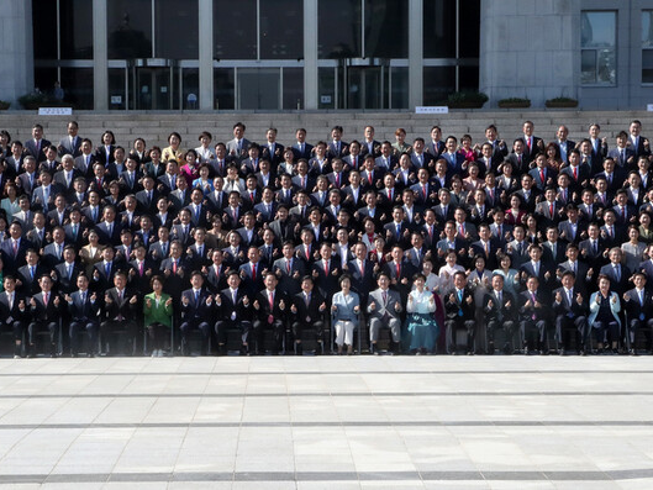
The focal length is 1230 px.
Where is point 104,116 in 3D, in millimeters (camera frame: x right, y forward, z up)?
(-4777, 26182, 2762)

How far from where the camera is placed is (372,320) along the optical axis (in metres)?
17.3

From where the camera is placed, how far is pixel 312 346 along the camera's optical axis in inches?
706

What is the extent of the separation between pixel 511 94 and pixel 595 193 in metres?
18.3

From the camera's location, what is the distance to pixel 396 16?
39.5 metres

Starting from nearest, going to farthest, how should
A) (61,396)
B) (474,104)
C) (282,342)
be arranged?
(61,396) → (282,342) → (474,104)

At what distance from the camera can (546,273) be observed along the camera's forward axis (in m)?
17.6

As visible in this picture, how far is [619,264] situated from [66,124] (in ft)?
42.1

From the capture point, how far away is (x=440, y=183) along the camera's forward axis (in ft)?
63.8

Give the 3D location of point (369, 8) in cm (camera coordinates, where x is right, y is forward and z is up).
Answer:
(138, 3934, 758)

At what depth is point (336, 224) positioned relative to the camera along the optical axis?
1869 centimetres

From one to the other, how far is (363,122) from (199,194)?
335 inches

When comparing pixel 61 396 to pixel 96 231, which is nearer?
pixel 61 396

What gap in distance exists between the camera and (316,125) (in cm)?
2593

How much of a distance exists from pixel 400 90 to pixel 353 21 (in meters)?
2.68

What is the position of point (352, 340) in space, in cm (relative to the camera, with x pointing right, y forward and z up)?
(37, 1743, -135)

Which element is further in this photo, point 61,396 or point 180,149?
point 180,149

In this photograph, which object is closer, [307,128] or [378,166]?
[378,166]

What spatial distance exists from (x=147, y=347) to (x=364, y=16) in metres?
23.9

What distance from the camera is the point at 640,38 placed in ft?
135

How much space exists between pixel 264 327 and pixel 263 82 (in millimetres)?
22933

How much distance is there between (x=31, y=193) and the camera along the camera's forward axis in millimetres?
19349

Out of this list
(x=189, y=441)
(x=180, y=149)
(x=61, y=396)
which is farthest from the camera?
(x=180, y=149)
